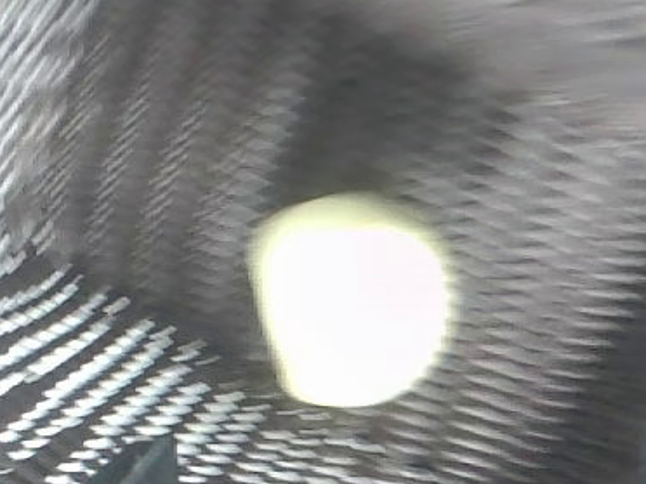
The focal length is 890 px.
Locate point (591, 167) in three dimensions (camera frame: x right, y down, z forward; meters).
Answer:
(0.068, -0.019, 0.221)

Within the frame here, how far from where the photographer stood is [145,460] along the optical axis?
11.0 cm

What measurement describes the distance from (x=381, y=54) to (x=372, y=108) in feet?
0.046

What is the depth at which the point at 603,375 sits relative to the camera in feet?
0.748

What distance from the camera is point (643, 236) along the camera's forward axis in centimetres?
22.0

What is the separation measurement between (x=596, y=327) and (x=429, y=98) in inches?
2.91

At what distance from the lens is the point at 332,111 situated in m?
0.241

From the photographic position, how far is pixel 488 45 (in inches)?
8.81

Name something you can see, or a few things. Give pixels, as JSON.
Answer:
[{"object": "pastry", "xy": [353, 300]}]

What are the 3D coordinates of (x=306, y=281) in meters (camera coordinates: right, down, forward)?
(-0.005, 0.011, 0.249)

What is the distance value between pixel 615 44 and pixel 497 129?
0.115 feet

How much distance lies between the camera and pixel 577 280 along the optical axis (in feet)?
0.744

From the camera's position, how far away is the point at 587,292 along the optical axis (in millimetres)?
226

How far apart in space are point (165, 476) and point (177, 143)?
15.6cm

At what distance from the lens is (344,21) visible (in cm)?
23.6
